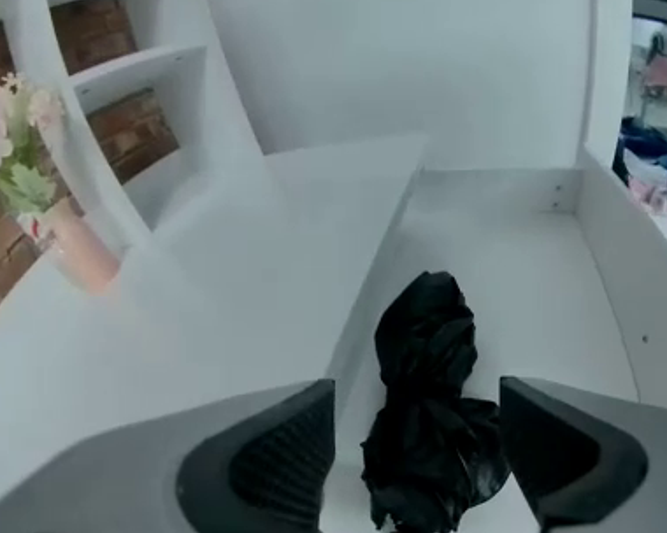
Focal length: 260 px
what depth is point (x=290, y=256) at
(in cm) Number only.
24.4
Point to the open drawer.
(x=602, y=272)
